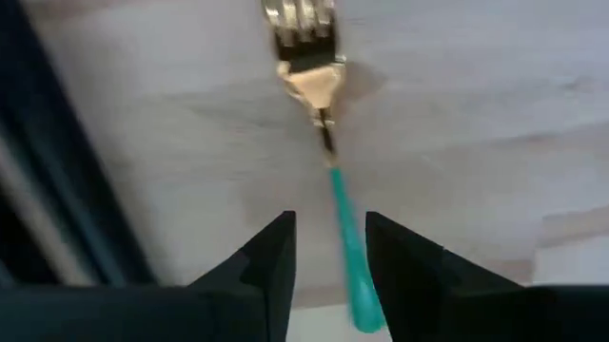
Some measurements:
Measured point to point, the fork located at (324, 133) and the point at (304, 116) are 12 millimeters apart.
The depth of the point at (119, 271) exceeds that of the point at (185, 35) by 41 millimeters.
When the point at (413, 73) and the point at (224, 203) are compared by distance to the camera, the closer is the point at (413, 73).
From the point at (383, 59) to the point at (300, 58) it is 35 millimeters.
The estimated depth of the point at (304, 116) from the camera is 140 millimeters.
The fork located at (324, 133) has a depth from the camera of 143 millimeters.
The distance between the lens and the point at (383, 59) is 129 millimeters.
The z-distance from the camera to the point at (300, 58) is 124 millimeters.
